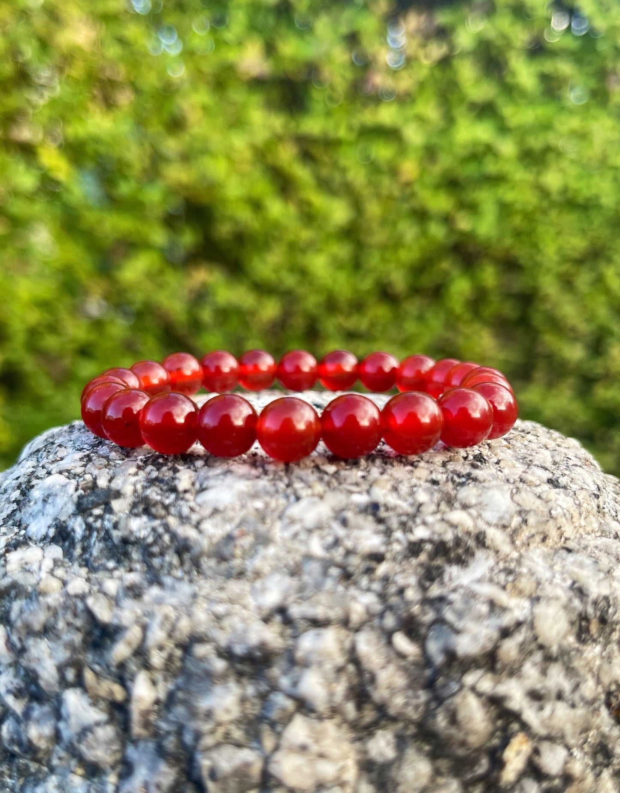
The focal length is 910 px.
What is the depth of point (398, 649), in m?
0.110
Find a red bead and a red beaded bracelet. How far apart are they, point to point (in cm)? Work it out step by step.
Red bead: at (227, 425), depth ≈ 12.5 cm
Red beaded bracelet: at (294, 420), depth ≈ 12.4 cm
Offset across the image ≈ 0.9 cm
Depth offset = 12.5 - 12.4 = 0.1 cm
Distance = √(offset across the image² + depth offset²) = √(0.9² + 0.1²) = 0.9 cm
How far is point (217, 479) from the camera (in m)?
0.124
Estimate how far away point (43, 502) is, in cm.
12.8
